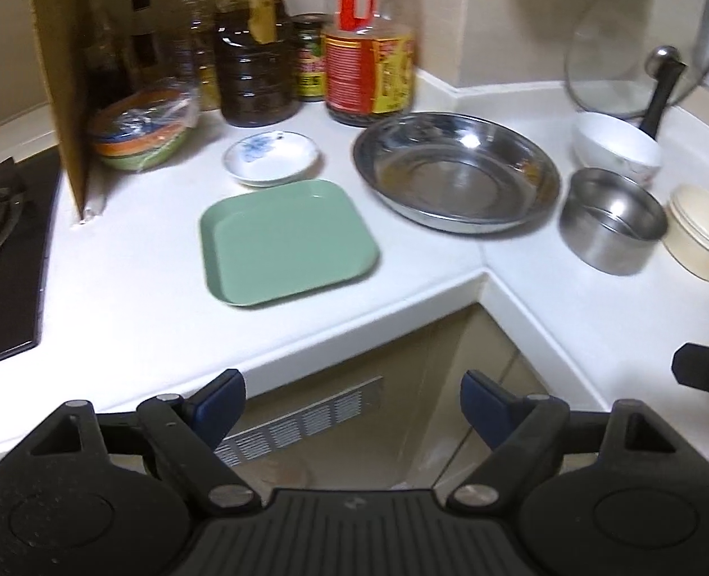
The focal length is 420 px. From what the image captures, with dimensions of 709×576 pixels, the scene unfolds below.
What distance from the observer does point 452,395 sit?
1.778 ft

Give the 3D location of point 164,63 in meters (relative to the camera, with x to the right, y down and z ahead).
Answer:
(-0.286, -0.334, 0.517)

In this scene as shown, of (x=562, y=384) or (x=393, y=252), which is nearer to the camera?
(x=562, y=384)

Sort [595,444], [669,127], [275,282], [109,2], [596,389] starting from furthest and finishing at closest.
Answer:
[669,127] → [109,2] → [275,282] → [596,389] → [595,444]

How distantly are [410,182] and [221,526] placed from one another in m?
0.403

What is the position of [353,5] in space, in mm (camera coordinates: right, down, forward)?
(-1, -317, 395)

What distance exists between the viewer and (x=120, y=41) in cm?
46.3

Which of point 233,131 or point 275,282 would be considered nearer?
point 275,282

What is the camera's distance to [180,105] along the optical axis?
41.4 cm

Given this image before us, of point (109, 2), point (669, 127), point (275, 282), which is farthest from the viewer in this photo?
point (669, 127)

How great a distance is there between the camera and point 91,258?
0.359 metres

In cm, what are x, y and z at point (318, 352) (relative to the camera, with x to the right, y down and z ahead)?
(-2.6, 4.8, 30.8)

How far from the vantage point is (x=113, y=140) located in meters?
0.397

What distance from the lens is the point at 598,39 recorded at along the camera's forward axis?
0.498m

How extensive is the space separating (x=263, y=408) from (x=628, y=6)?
2.634 feet

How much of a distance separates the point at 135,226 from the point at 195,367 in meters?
0.196

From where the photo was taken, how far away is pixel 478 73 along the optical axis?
1.536 feet

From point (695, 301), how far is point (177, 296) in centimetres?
49.7

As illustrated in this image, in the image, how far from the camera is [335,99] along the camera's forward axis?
0.498 metres

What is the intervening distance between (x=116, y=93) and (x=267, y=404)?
0.489 m

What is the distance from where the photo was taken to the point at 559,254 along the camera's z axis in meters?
0.363

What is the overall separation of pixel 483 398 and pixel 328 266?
23.7cm

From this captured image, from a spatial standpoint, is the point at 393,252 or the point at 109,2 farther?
the point at 109,2
